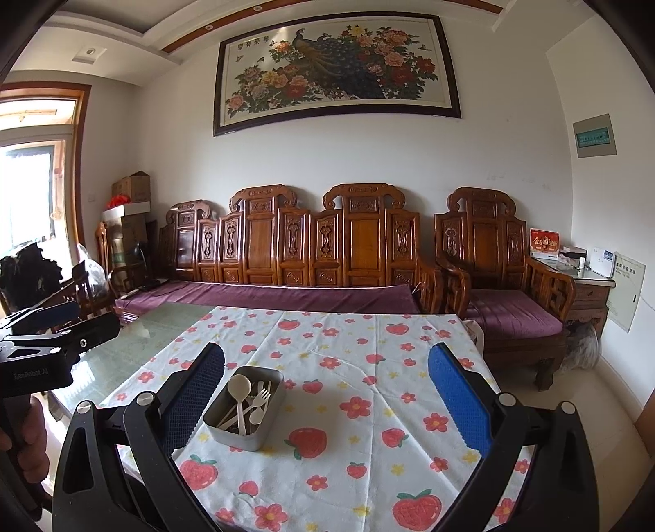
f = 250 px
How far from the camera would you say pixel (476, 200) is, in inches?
54

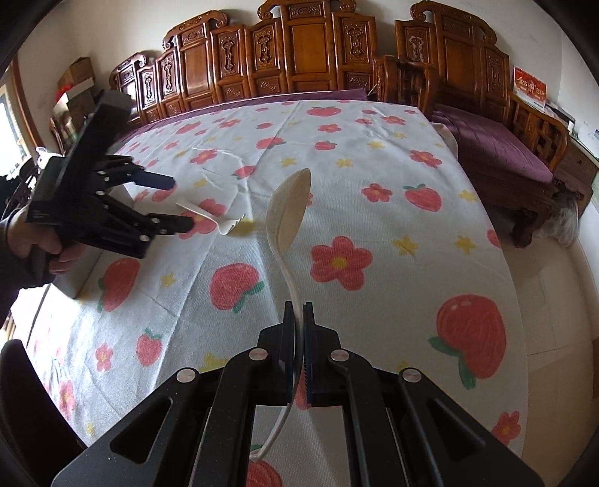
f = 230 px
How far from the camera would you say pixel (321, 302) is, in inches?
7

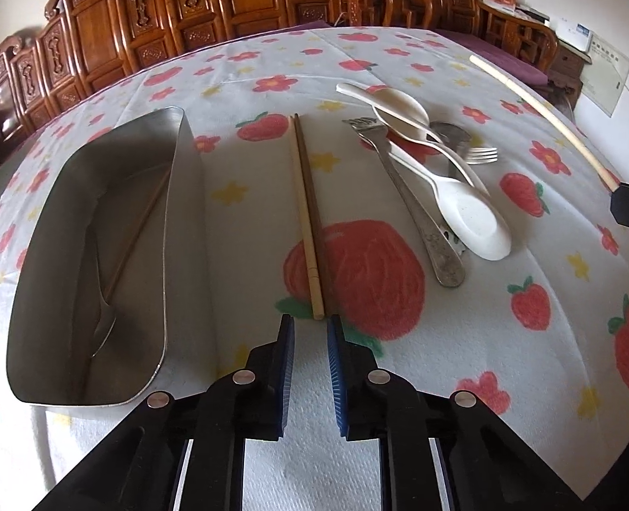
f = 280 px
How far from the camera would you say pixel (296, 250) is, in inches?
6

